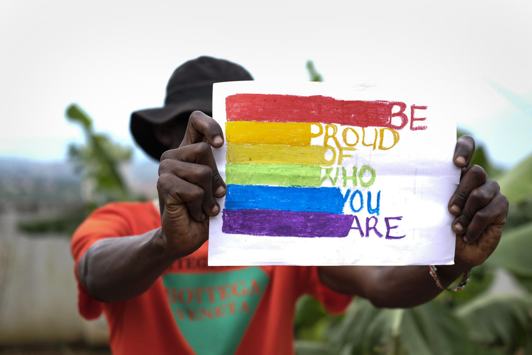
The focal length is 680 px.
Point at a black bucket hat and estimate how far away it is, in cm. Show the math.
Location: (184, 98)
Endpoints: (135, 139), (228, 61)
Span in the image = √((228 − 135)² + (139 − 61)²) = 121 px
Physical span ≈ 19.9 cm
Distance = focal length × physical span / span in the image = 680 × 19.9 / 121 = 111.8 cm
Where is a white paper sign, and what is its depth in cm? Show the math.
Location: (332, 175)
Endpoints: (219, 171), (457, 181)
Span in the image = √((457 − 219)² + (181 − 171)²) = 238 px
Physical span ≈ 30.1 cm
Distance = focal length × physical span / span in the image = 680 × 30.1 / 238 = 86.0 cm
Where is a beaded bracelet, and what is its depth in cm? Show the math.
Location: (439, 281)
Endpoints: (430, 275), (466, 282)
Span in the image = √((466 − 430)² + (282 − 275)²) = 37 px
Physical span ≈ 5.1 cm
Distance = focal length × physical span / span in the image = 680 × 5.1 / 37 = 93.7 cm
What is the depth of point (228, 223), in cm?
84.4
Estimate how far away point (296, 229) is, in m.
0.860
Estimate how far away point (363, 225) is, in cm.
86.7
